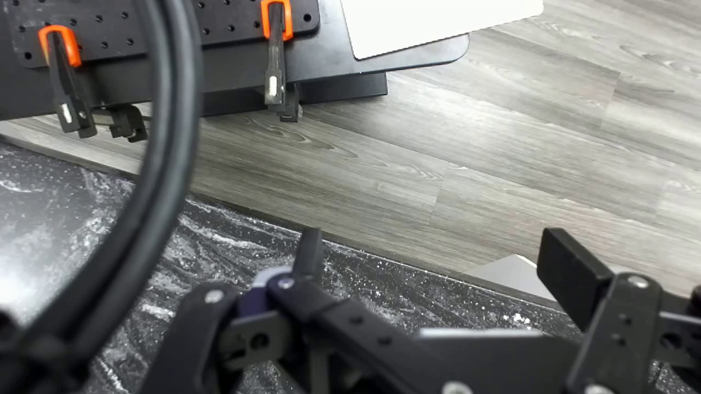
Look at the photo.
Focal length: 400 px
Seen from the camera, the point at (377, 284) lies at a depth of 404 mm.
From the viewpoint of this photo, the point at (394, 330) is 89 mm away.
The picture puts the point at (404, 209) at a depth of 1475 mm.
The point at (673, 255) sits 1531 mm from the camera.
